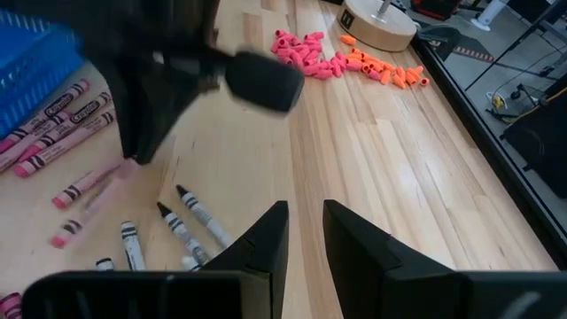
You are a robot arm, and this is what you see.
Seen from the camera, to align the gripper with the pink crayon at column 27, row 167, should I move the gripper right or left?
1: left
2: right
1

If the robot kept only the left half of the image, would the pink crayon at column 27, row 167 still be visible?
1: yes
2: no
1

